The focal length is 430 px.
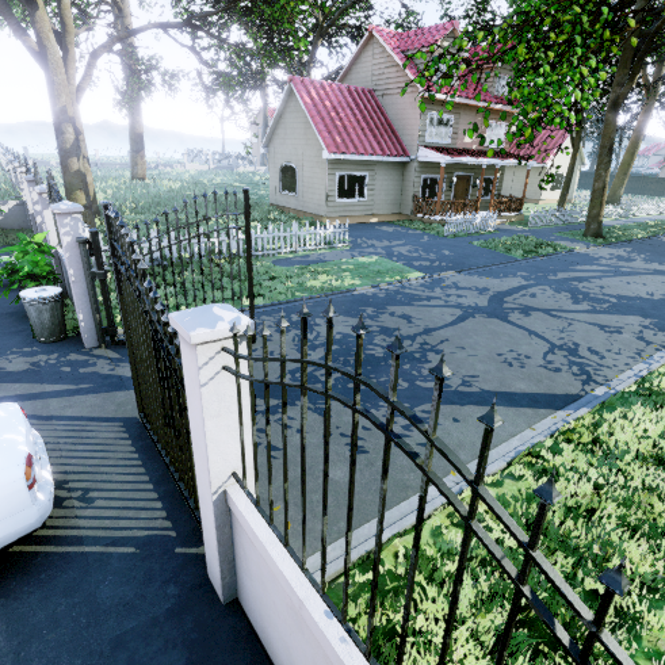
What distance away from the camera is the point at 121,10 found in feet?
102

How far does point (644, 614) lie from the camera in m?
3.50

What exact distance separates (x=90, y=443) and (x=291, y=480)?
2.72 m

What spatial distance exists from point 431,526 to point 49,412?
5489 mm

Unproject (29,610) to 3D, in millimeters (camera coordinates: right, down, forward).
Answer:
(-2503, 2305, 3722)

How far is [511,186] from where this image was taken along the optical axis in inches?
1542

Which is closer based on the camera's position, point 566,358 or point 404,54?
point 566,358

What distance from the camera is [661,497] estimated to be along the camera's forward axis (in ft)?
15.6

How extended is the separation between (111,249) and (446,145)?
73.3ft

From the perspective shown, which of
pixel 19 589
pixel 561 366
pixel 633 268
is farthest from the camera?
pixel 633 268

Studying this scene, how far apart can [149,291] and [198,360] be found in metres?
1.70

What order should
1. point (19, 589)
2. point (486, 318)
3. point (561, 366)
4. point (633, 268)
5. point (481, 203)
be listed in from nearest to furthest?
point (19, 589) → point (561, 366) → point (486, 318) → point (633, 268) → point (481, 203)

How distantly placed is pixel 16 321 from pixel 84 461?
5721 millimetres

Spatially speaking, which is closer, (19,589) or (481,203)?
(19,589)

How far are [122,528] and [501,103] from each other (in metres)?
28.3

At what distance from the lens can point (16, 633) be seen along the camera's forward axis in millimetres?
3549

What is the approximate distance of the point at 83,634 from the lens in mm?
3533

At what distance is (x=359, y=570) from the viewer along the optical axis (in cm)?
410

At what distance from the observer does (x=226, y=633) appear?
139 inches

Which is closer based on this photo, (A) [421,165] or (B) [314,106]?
(B) [314,106]

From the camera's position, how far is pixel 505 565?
125 centimetres

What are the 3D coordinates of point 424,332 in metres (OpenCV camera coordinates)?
(2.08, 0.00, 9.58)

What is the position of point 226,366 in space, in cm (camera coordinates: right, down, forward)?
(-70, 23, 296)
